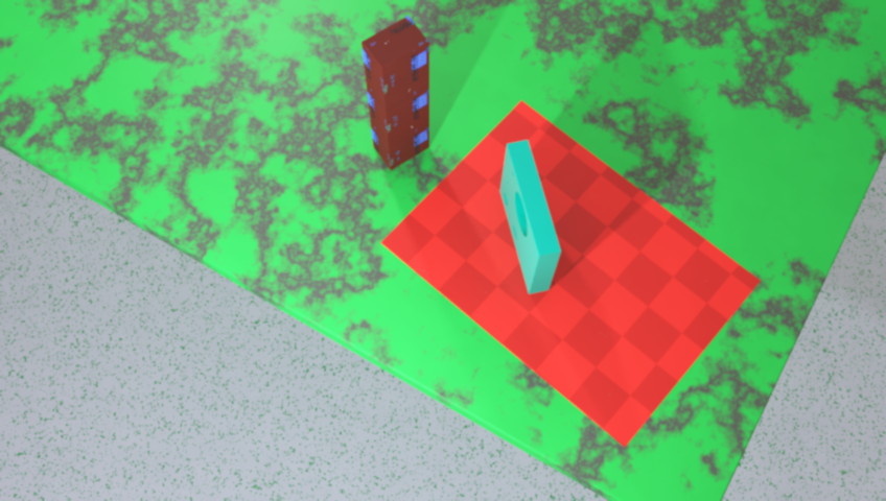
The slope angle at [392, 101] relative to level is 90°.
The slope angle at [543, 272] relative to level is 90°.
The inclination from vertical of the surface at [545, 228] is 90°.
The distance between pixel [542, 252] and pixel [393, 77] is 234 mm.
